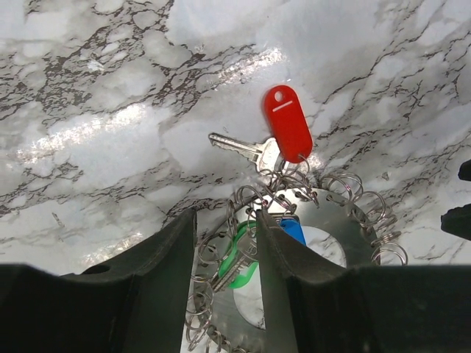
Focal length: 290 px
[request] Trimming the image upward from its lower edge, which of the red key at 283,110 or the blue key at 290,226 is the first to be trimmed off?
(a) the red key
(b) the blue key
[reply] b
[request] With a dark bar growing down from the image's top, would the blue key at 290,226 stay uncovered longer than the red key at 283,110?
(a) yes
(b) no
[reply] a
